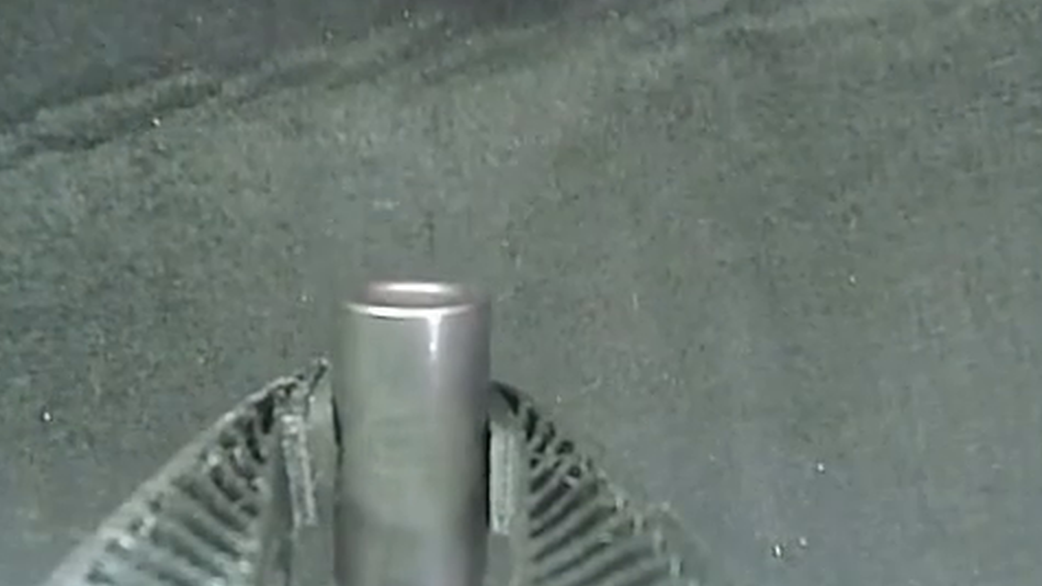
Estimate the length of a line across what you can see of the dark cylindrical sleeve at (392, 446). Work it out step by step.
True span: about 1.8 cm
Opposite edges: (341, 446), (488, 446)
Span in pixels = 488 - 341 = 147 px
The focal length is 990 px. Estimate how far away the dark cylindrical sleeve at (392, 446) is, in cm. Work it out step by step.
Distance = focal length * true span / span in pixels = 990 * 1.8 / 147 = 12.1 cm
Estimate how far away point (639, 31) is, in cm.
18.2
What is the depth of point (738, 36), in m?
0.18
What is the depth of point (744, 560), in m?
0.20
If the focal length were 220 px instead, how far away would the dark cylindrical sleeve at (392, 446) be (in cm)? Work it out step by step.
Distance = focal length * true span / span in pixels = 220 * 1.8 / 147 = 2.7 cm
